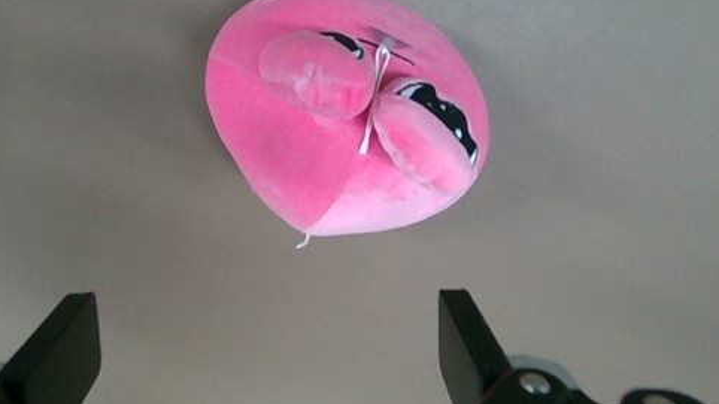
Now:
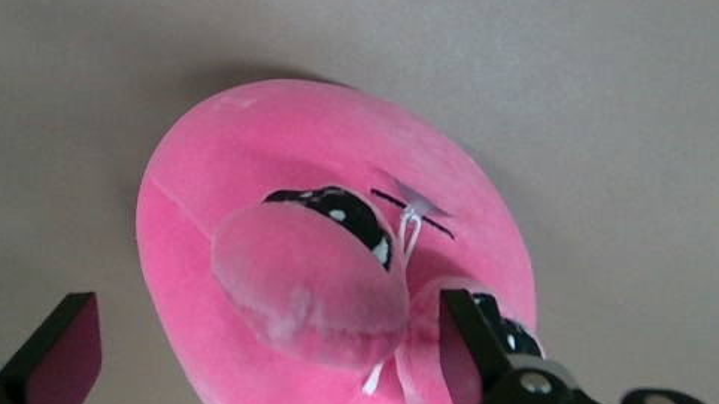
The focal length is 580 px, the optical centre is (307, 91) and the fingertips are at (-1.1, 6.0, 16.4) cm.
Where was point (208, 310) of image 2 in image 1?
[261, 123]
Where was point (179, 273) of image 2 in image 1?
[240, 106]
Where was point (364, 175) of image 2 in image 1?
[352, 30]
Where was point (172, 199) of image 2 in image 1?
[229, 64]
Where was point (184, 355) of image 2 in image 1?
[249, 163]
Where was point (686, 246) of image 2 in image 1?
[616, 86]
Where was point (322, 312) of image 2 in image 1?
[321, 72]
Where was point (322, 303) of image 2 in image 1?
[321, 68]
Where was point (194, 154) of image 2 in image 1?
[241, 34]
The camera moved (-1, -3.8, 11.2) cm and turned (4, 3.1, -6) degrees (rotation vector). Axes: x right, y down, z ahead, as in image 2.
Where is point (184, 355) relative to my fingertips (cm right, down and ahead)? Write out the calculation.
In image 1: (249, 163)
Lens distortion: small
With the camera's turn undone = (249, 163) rotated by (-4, -3.1, 6) degrees = (207, 197)
Parallax in y = 197 - 355 = -158 px
Pixels from centre = 197 - 91 = 106 px
Depth = (focal length * move down - pixels from centre * move ahead) / parallax = (580 * (-3.8) - 106 * 11.2) / (-158) = (-2204 - 1187.2) / (-158) = -3391.2 / (-158) = 21.5 cm
Right of the camera = (x - centre x) * depth / focal length = (184 - 307) * 21.5 / 580 = -4.6 cm
Down from the camera = (y - centre y) * depth / focal length = (355 - 91) * 21.5 / 580 = 9.8 cm
Offset = (right, down, depth) - fingertips = (-4.6, 9.8, 21.5) - (-1.1, 6.0, 16.4) = (-3.5, 3.8, 5.1) cm
Between the fingers? no
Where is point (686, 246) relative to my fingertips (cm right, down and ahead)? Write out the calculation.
In image 1: (616, 86)
Lens distortion: small
With the camera's turn undone = (616, 86) rotated by (-4, -3.1, 6) degrees = (575, 156)
Parallax in x = 575 - 686 = -111 px
Pixels from centre = 575 - 307 = 268 px
Depth = (focal length * move right - pixels from centre * move ahead) / parallax = (580 * (-1) - 268 * 11.2) / (-111) = (-580 - 3001.6) / (-111) = -3581.6 / (-111) = 32.3 cm
Right of the camera ≈ 21.4 cm
Down from the camera ≈ 8.8 cm
Offset = (right, down, depth) - fingertips = (21.4, 8.8, 32.3) - (-1.1, 6.0, 16.4) = (22.5, 2.8, 15.9) cm
Between the fingers? no
